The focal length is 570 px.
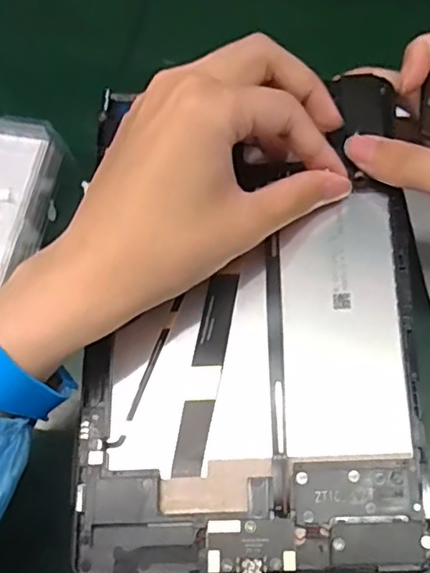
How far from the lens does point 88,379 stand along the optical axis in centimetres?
26.2

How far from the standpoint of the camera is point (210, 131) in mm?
231

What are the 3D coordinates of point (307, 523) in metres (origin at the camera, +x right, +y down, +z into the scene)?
(0.038, 0.098, 0.222)

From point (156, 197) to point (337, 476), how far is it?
0.134 meters

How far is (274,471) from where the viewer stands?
23.2 cm

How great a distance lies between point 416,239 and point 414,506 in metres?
0.174

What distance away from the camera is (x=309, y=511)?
224mm

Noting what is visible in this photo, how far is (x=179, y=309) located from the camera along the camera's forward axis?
0.272 metres

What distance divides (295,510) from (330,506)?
15 mm

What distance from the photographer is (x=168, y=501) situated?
23.4 cm

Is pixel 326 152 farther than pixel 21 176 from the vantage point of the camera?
No

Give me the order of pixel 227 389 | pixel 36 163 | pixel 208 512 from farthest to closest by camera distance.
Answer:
pixel 36 163
pixel 227 389
pixel 208 512

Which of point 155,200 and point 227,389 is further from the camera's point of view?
point 227,389

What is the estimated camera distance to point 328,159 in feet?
0.878

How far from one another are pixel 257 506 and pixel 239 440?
0.030m

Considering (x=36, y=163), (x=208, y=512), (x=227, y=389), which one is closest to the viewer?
(x=208, y=512)

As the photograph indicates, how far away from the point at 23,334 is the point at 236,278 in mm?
98

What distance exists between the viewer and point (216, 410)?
0.251 meters

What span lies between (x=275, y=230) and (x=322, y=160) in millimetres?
39

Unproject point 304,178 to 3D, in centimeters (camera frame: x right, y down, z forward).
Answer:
(4.1, -4.7, 26.6)

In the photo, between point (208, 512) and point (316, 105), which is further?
point (316, 105)

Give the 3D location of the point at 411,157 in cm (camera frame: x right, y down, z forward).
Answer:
(8.9, -5.7, 26.3)

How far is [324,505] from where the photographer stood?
22.3cm
